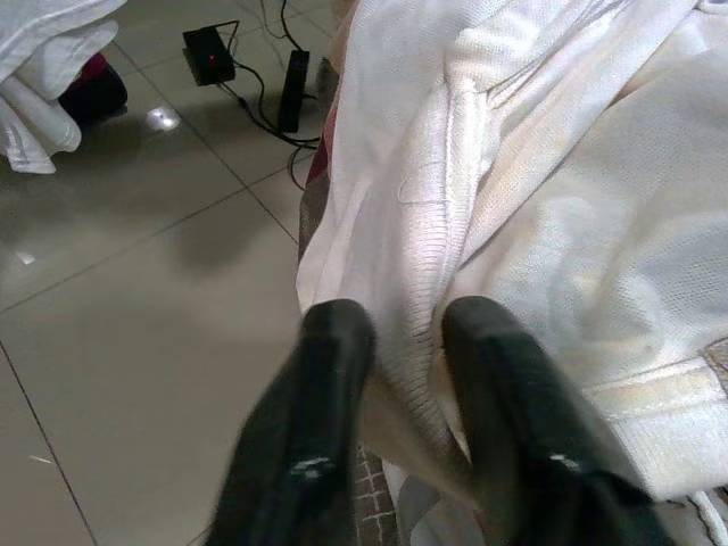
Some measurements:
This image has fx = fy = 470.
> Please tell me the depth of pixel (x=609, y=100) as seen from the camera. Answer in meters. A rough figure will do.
Around 0.12 m.
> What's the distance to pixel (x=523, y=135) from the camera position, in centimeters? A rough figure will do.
Around 12 cm.
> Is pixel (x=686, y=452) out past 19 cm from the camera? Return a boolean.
False
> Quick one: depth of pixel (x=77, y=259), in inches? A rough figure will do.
Around 37 in.
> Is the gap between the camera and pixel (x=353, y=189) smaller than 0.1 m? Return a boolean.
False
